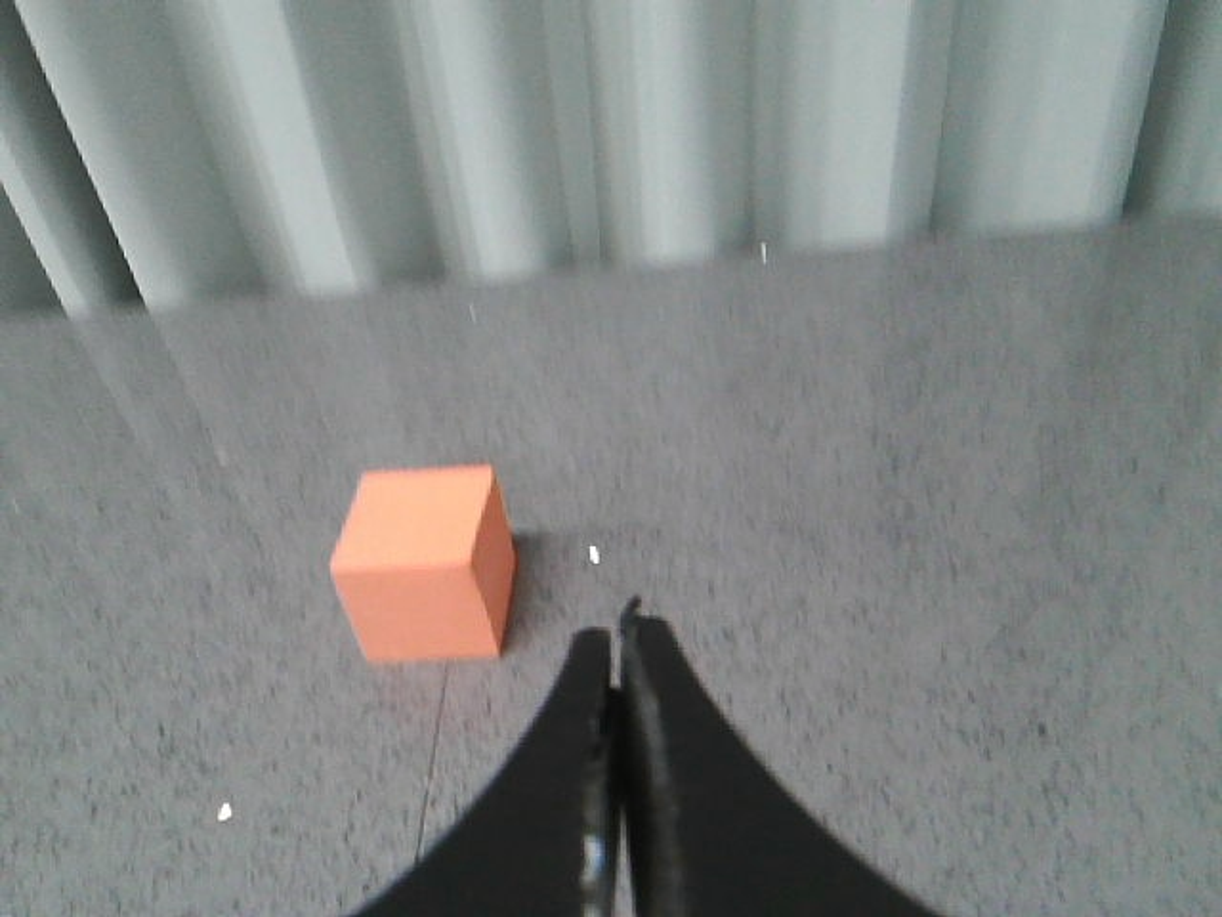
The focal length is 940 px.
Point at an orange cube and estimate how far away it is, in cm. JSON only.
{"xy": [422, 562], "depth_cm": 38.2}
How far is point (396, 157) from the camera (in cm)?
67.7
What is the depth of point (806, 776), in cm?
35.7
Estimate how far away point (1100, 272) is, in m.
0.624
